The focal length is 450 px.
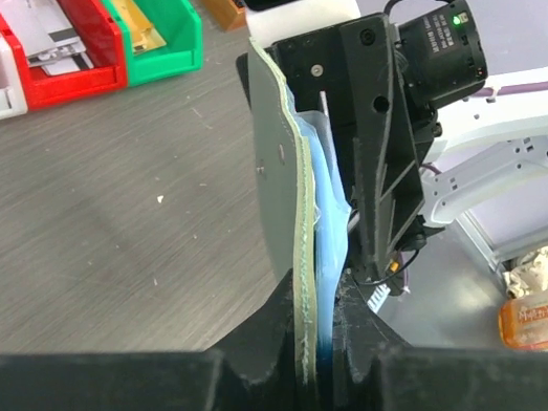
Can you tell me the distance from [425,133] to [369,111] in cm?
15.9

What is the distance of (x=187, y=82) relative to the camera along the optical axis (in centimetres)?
67.6

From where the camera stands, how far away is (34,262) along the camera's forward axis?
0.476m

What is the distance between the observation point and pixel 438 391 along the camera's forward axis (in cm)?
3.0

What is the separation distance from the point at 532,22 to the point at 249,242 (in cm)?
58.3

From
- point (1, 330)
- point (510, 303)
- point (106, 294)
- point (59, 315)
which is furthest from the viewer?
point (510, 303)

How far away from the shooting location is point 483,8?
74.3 cm

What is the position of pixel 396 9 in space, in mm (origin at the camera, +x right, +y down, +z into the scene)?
(229, -362, 831)

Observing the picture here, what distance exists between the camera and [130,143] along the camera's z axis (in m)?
0.587

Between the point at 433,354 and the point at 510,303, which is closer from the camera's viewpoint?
the point at 433,354

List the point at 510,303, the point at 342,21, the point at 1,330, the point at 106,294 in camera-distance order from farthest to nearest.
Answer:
the point at 510,303, the point at 106,294, the point at 1,330, the point at 342,21

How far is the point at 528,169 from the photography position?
0.480 meters

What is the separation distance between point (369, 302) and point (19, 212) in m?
0.475

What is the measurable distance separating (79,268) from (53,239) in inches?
1.55

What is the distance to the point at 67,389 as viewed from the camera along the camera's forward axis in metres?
0.033

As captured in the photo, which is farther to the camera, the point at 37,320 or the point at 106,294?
the point at 106,294

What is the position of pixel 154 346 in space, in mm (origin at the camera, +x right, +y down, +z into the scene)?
(-128, 154, 502)

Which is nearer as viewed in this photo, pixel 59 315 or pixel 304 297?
pixel 304 297

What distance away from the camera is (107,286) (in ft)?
1.649

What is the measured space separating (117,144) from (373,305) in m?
0.430

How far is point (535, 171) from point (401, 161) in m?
0.329

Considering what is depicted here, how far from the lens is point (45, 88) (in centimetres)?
51.1

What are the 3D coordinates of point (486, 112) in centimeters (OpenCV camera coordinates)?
(17.9, -7.8, 36.7)
